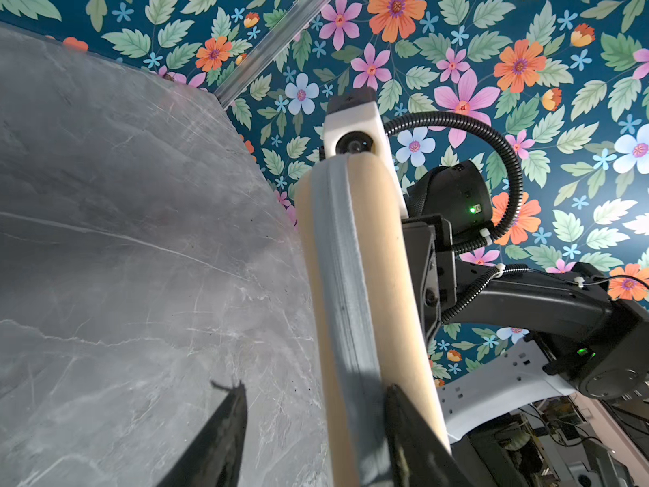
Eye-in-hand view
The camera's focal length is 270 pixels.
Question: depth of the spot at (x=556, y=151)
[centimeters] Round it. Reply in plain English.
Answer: The depth of the spot at (x=556, y=151) is 59 cm.

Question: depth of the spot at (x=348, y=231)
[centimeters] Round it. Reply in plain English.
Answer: The depth of the spot at (x=348, y=231) is 10 cm.

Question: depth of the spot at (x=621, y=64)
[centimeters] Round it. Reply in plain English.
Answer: The depth of the spot at (x=621, y=64) is 52 cm.

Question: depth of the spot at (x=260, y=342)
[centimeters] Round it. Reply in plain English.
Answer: The depth of the spot at (x=260, y=342) is 42 cm.

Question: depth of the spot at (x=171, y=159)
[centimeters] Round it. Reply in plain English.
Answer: The depth of the spot at (x=171, y=159) is 44 cm.

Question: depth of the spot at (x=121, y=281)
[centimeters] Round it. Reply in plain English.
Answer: The depth of the spot at (x=121, y=281) is 29 cm.

